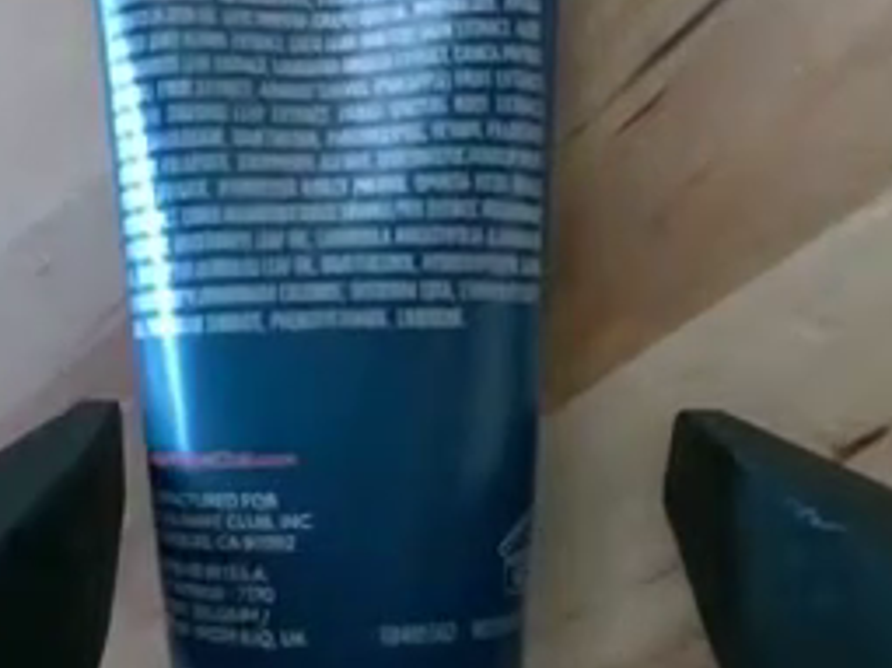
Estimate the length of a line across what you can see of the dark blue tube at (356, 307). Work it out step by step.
Real size ≈ 3.4 cm
Endpoints: (127, 307), (543, 307)
Apparent size = 543 - 127 = 416 px
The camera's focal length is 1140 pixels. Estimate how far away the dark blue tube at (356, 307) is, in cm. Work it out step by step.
Distance from the camera = focal length * real size / apparent size = 1140 * 3.4 / 416 = 9.3 cm
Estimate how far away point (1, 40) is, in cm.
10.3
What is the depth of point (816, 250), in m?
0.101
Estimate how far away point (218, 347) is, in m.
0.091
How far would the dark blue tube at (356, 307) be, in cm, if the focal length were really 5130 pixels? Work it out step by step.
Distance from the camera = focal length * real size / apparent size = 5130 * 3.4 / 416 = 41.9 cm
